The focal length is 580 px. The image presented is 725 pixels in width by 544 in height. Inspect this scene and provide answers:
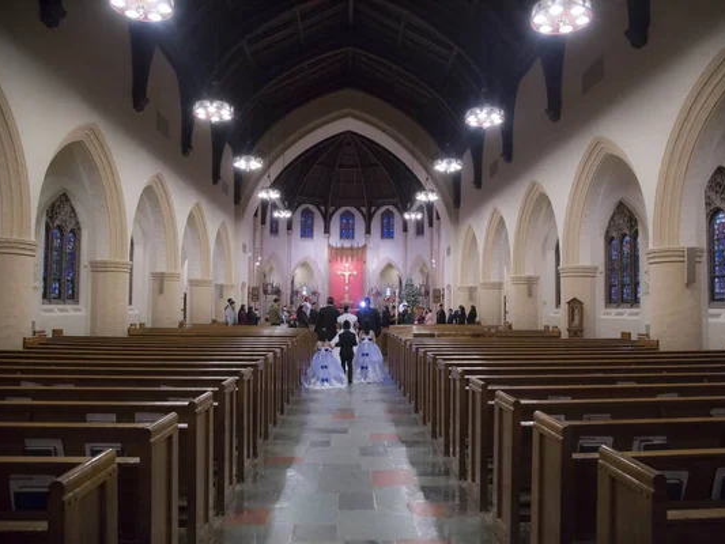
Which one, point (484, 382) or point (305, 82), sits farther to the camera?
point (305, 82)

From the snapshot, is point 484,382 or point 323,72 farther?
point 323,72

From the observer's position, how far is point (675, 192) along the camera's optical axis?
26.2ft

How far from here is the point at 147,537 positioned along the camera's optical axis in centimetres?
256

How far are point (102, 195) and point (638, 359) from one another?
9.43 m

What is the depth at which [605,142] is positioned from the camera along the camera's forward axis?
383 inches

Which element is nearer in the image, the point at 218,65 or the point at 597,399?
the point at 597,399

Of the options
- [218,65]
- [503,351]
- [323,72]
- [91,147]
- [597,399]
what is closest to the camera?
[597,399]

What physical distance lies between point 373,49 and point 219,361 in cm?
1383

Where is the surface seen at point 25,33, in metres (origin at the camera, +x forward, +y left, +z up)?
(7.72, 4.44, 3.14)

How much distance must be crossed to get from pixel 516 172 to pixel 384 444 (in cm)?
1054

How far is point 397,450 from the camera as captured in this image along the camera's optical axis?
19.1 ft

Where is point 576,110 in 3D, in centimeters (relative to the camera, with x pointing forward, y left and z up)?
(1105, -413, 311)

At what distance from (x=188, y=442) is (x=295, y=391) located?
6.85 meters

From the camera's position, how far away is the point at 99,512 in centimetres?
207

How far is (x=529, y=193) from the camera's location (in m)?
13.8

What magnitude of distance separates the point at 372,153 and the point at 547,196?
16894mm

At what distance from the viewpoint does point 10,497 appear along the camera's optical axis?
7.23 ft

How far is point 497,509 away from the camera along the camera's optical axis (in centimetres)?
372

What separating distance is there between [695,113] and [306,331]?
8.78 m

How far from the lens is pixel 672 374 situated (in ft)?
15.1

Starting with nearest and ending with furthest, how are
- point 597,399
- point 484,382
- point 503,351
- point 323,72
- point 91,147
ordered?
1. point 597,399
2. point 484,382
3. point 503,351
4. point 91,147
5. point 323,72

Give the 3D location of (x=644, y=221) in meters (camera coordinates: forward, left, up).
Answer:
(13.52, -6.69, 1.21)
